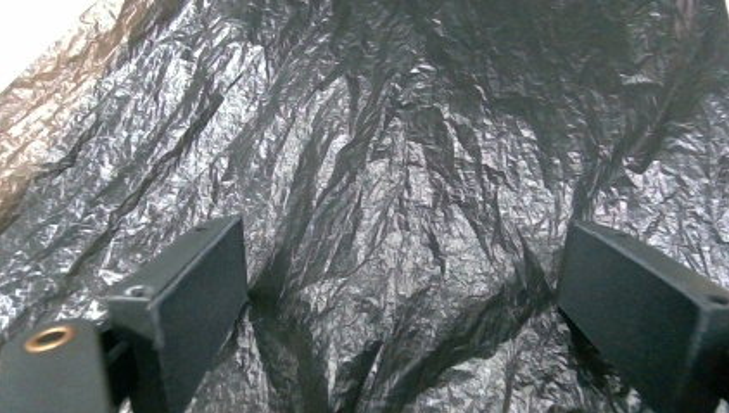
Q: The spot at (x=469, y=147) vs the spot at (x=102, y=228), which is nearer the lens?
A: spot at (x=102, y=228)
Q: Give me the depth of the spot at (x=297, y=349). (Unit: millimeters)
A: 111
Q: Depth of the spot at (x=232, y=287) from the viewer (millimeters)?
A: 85
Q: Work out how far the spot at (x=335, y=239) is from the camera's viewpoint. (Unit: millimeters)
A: 127
